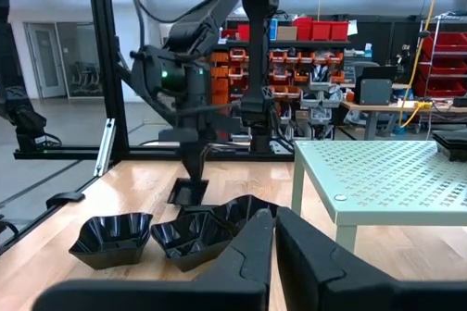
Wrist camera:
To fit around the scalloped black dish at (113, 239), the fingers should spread 87 millimeters.
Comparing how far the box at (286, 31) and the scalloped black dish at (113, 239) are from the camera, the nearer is the scalloped black dish.
